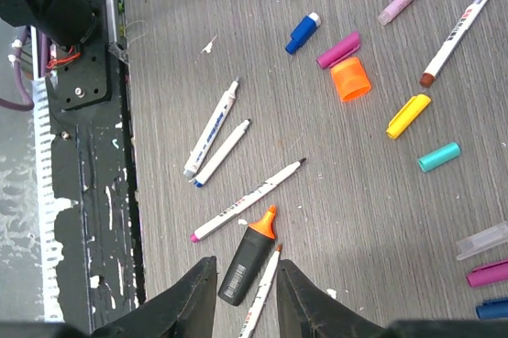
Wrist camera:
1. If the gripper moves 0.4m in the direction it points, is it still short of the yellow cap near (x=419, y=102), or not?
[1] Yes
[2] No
2
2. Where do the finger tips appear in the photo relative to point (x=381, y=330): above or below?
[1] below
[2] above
2
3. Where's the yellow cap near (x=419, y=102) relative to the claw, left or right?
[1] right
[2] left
1
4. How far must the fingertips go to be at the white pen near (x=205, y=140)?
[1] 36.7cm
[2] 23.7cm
2
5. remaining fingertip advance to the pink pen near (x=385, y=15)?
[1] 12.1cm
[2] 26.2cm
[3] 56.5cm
2
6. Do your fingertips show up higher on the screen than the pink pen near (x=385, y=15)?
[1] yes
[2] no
2
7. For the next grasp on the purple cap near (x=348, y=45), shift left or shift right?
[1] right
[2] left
1
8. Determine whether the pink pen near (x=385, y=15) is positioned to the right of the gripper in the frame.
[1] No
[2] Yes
2
